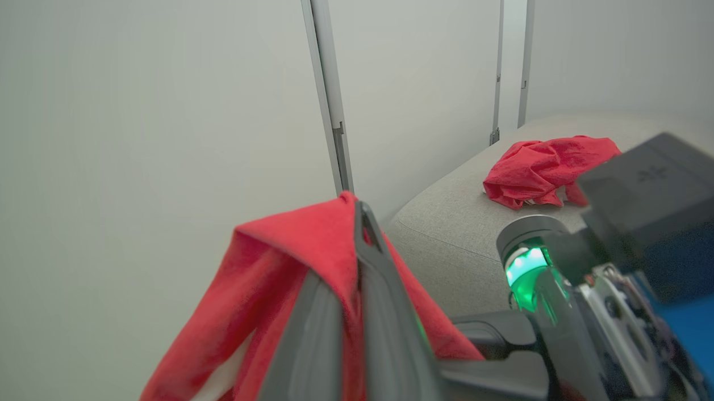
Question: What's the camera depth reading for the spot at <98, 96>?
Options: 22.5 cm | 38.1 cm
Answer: 38.1 cm

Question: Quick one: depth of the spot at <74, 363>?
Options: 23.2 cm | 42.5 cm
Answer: 42.5 cm

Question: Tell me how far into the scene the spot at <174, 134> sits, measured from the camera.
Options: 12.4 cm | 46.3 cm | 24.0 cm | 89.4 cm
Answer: 46.3 cm

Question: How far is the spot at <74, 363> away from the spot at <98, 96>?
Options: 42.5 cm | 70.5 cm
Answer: 42.5 cm

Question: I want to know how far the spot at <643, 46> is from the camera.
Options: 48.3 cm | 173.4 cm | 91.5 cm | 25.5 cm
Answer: 91.5 cm

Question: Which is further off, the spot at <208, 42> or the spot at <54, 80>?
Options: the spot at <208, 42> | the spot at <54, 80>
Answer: the spot at <208, 42>

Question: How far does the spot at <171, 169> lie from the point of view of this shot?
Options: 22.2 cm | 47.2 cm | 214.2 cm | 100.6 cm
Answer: 47.2 cm

